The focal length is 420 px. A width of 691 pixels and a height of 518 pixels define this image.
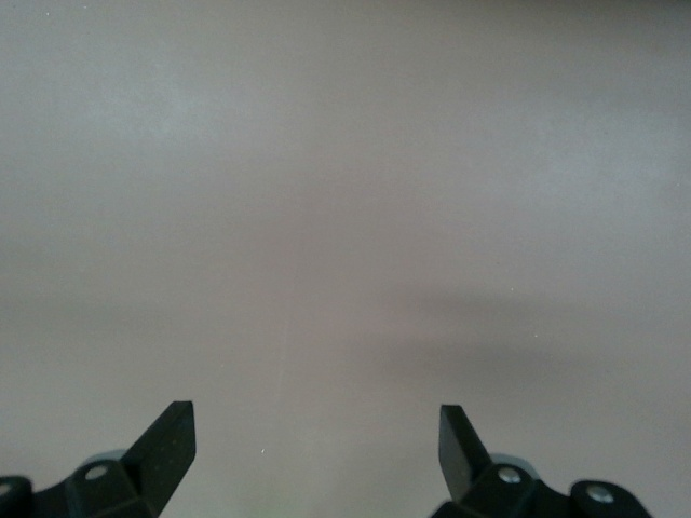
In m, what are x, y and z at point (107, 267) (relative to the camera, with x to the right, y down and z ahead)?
(-0.318, 0.008, 0.548)

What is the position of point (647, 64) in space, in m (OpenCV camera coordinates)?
(0.385, -0.253, 0.532)

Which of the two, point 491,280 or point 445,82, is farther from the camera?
point 491,280

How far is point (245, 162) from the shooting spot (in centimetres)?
53.2

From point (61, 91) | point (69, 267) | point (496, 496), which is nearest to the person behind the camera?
point (496, 496)

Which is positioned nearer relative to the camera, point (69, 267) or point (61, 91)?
point (61, 91)

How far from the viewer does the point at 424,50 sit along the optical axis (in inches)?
20.39

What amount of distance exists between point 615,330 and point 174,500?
2.264 feet

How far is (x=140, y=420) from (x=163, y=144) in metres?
0.384

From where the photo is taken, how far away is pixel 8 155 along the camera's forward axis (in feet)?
1.703

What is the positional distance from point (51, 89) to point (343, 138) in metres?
0.364

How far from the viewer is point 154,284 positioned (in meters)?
0.555

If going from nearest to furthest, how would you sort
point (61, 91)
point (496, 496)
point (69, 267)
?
point (496, 496)
point (61, 91)
point (69, 267)

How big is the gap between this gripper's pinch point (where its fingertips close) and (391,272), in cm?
41.0

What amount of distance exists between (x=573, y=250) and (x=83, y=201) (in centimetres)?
65.4

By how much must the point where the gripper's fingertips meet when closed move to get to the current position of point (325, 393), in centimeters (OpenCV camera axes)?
(-2.1, 12.8, 42.8)

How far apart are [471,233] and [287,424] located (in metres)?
0.373

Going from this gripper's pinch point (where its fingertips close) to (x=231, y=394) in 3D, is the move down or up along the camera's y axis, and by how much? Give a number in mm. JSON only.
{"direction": "down", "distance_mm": 129}

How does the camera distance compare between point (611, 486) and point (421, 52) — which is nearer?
point (611, 486)

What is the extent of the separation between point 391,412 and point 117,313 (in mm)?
404

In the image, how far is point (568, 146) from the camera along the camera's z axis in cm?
54.6

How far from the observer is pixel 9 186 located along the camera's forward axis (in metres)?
0.525

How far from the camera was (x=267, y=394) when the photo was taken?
588 millimetres

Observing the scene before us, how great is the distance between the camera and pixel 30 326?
21.94 inches

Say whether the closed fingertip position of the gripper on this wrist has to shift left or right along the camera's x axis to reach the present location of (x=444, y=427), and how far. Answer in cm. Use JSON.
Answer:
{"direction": "right", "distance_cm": 4.3}

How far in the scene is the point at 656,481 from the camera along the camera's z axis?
636mm

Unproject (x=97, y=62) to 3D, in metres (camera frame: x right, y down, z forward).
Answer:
(-0.306, -0.243, 0.505)
